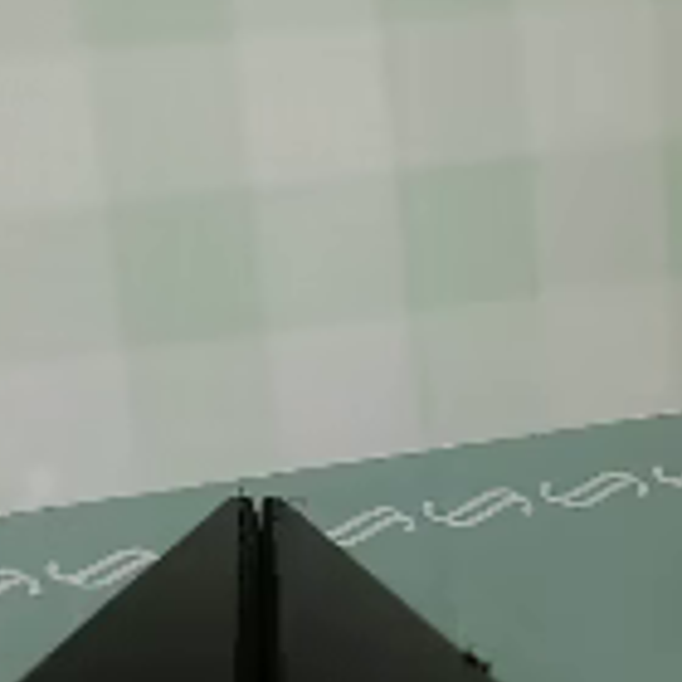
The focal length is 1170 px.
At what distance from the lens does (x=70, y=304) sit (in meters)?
0.31

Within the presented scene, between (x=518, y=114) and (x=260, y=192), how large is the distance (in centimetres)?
7.6

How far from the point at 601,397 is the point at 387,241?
0.257ft

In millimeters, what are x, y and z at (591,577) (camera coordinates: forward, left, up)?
(346, -73, -69)

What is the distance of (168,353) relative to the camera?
1.034ft

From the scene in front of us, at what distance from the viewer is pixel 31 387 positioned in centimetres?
30.8

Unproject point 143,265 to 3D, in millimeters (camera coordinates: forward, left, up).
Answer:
(312, 53, 20)

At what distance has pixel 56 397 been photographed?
1.014ft

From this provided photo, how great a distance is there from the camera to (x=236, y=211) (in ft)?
1.04

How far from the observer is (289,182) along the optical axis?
0.32 metres

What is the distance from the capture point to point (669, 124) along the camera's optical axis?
342 mm

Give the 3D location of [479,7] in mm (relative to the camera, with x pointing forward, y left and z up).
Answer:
(327, -38, 92)

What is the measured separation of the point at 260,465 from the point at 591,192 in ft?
0.40

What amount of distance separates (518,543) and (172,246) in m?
0.13

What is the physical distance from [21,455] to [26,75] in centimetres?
10.0

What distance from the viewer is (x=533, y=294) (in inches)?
13.25

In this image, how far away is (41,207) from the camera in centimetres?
30.5

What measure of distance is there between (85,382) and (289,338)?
0.06m
